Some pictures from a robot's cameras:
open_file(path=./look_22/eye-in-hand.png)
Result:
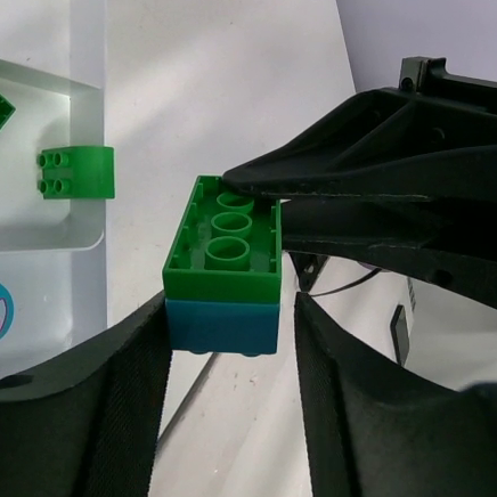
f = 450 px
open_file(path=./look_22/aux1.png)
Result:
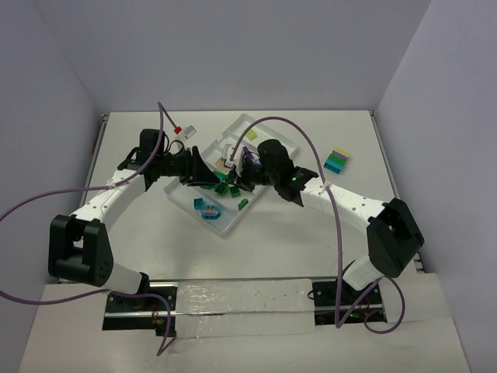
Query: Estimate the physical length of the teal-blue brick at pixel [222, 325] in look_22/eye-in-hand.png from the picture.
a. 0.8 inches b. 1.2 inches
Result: b.
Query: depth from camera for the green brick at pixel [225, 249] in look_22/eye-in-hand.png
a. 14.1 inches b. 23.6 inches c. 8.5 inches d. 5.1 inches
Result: d.
